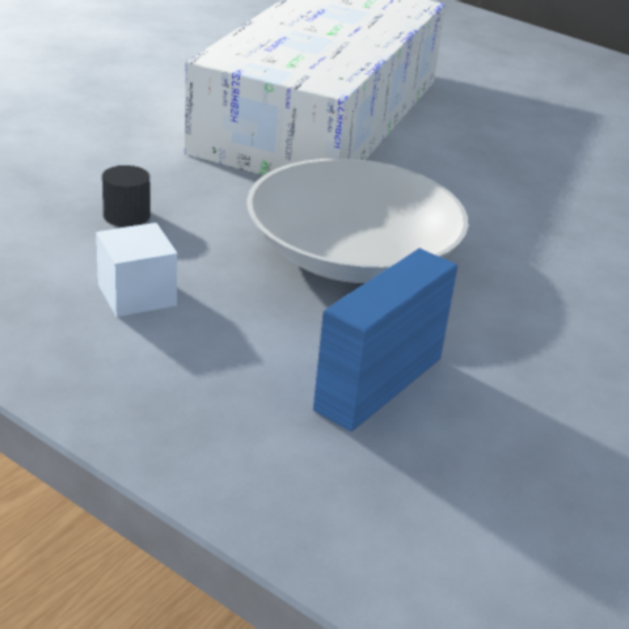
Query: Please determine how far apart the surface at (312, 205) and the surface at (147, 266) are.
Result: About 142 millimeters.
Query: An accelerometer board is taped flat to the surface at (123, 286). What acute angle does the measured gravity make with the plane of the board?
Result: About 0 degrees.
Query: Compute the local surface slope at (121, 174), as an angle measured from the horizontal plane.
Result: About 0 degrees.
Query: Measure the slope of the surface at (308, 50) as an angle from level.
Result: About 0 degrees.
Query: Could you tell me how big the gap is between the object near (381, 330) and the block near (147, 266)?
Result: About 108 millimeters.
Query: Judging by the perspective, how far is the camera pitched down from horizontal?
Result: About 34 degrees.
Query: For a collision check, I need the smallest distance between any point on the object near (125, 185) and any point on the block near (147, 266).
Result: About 54 millimeters.
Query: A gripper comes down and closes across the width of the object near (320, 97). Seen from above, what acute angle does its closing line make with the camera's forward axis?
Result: About 68 degrees.
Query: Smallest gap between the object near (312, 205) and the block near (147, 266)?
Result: About 52 millimeters.
